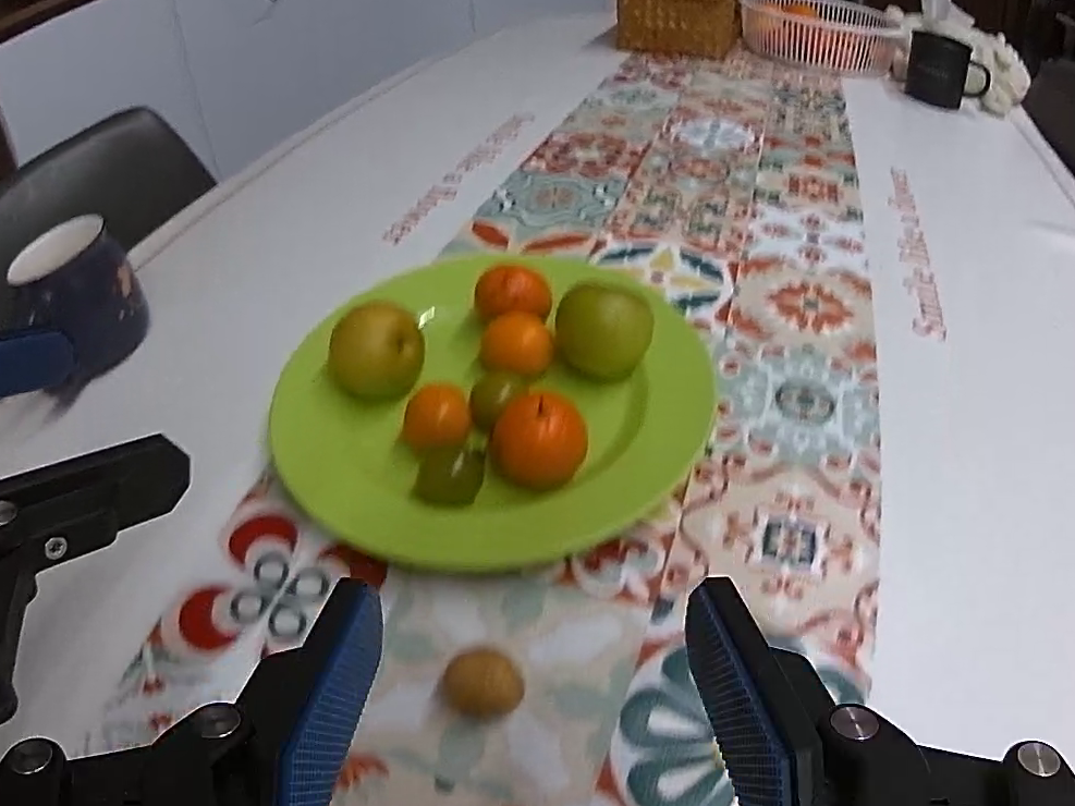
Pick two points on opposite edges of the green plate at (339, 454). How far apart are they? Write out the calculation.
Physical size ≈ 21.3 cm
Edge pixels: (270, 413), (713, 413)
Size in pixels = 713 − 270 = 443 px
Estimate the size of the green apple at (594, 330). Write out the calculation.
Physical size ≈ 4.6 cm
Edge pixels: (556, 321), (649, 343)
Size in pixels = √((649 − 556)² + (343 − 321)²) = 96 px
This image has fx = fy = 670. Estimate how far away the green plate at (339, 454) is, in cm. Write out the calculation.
Depth = focal length × physical size ÷ size in pixels = 670 × 21.3 ÷ 443 = 32.2 cm
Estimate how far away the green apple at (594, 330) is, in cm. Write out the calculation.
Depth = focal length × physical size ÷ size in pixels = 670 × 4.6 ÷ 96 = 32.1 cm
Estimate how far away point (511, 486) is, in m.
0.292
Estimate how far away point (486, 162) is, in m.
0.564
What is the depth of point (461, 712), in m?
0.226
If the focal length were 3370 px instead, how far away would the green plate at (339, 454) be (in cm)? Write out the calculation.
Depth = focal length × physical size ÷ size in pixels = 3370 × 21.3 ÷ 443 = 162.0 cm
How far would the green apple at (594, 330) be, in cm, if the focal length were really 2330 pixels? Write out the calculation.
Depth = focal length × physical size ÷ size in pixels = 2330 × 4.6 ÷ 96 = 111.6 cm
